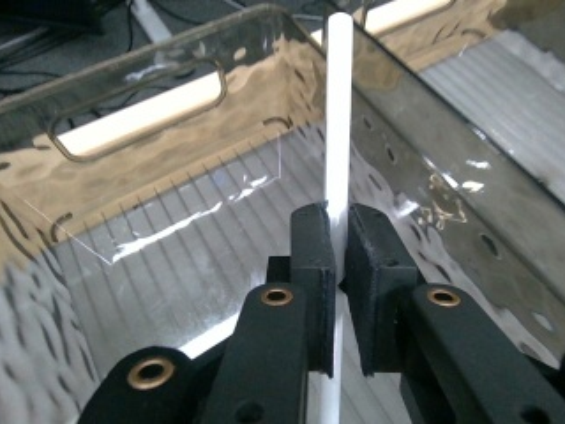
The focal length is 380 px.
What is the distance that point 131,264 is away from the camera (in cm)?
20.4

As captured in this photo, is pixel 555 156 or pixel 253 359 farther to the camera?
pixel 555 156

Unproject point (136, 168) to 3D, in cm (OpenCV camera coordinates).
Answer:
(-7.9, -2.3, 21.1)

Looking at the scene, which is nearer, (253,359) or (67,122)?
(253,359)

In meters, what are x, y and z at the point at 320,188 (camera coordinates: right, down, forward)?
(0.022, -0.014, 0.221)

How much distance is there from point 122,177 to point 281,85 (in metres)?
0.102

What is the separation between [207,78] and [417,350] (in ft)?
0.559

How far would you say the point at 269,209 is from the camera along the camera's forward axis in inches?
8.51

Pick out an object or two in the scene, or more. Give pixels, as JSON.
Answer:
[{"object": "white chopstick", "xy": [336, 113]}]

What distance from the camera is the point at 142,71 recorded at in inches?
7.00

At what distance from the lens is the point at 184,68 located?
0.610ft

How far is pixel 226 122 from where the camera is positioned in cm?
22.3

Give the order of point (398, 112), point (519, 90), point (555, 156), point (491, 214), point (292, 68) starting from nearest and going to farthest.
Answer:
1. point (491, 214)
2. point (398, 112)
3. point (292, 68)
4. point (555, 156)
5. point (519, 90)

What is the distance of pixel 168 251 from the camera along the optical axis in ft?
0.677

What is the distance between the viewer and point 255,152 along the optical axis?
235mm

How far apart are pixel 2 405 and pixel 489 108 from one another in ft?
0.934

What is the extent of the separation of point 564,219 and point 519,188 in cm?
1.8

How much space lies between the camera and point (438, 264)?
16.3cm
